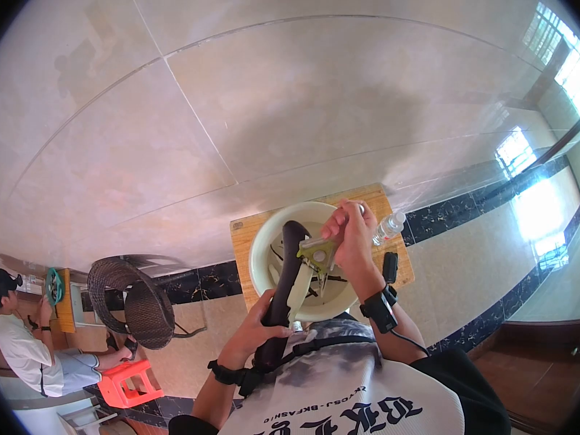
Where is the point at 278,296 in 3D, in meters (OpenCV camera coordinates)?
(-0.021, 0.150, 0.407)

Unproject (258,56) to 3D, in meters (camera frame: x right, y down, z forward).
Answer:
(-0.046, -0.227, 0.255)

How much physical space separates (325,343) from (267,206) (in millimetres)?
504

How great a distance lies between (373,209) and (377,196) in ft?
0.181

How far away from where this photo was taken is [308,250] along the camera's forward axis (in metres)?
0.408

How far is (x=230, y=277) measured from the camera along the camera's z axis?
1527 millimetres

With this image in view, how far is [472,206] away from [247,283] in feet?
6.814

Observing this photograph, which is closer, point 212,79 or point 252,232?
point 212,79

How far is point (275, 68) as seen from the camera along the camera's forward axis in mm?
280

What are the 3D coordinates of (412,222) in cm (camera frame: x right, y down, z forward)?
(95.5, 4.3, 155.7)

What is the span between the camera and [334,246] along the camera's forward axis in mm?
413

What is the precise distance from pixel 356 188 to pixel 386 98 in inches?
18.15

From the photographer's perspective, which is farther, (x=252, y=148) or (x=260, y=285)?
(x=260, y=285)

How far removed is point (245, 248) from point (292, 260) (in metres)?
0.399

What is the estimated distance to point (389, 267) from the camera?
27.63 inches

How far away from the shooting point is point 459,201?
1632mm

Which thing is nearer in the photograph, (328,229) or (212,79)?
(212,79)

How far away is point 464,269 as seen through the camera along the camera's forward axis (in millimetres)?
1395

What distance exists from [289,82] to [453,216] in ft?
6.264

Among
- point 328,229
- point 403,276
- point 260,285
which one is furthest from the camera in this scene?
point 403,276

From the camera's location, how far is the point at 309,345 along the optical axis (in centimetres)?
43.6

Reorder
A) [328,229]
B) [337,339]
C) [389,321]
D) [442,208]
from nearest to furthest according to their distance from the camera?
[389,321] < [328,229] < [337,339] < [442,208]

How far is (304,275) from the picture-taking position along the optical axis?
0.412 m
